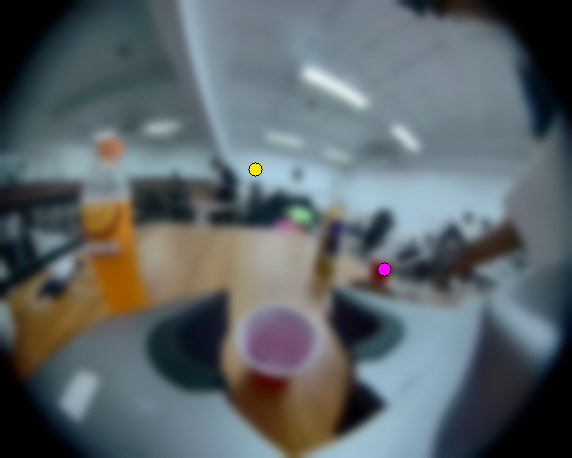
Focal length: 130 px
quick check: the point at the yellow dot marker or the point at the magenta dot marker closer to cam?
point at the magenta dot marker

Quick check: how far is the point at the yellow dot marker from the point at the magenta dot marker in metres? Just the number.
5.68

